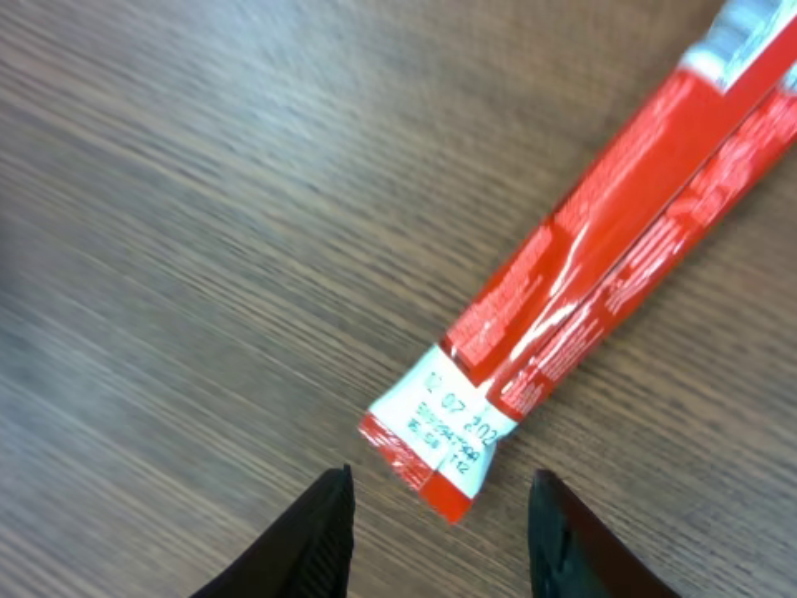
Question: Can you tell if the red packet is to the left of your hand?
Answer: No

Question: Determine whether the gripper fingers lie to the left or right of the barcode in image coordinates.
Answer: Left

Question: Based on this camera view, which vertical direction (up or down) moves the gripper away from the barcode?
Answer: Down

